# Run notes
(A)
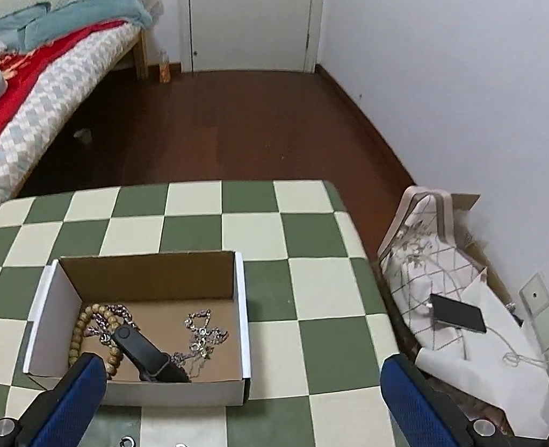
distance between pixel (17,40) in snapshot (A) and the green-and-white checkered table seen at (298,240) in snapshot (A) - 81.3 inches
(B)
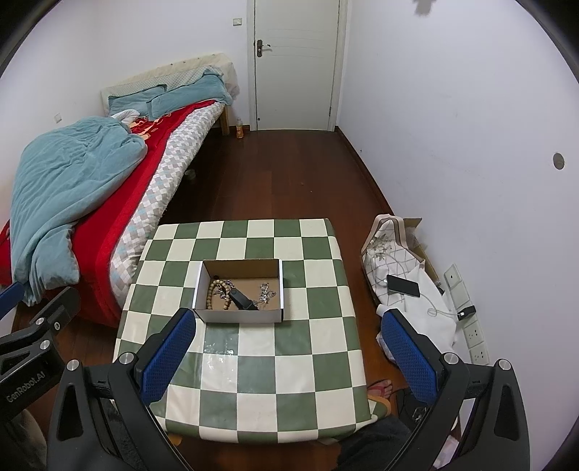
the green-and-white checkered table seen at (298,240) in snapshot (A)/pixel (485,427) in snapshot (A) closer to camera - Pixel (485,427) in snapshot (A)
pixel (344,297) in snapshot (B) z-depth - 19.7 inches
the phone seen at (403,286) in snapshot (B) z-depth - 30.9 inches
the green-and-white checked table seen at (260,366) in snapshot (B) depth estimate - 15.5 inches
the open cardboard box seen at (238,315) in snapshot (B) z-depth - 16.5 inches
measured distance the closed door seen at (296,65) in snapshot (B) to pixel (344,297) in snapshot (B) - 85.8 inches
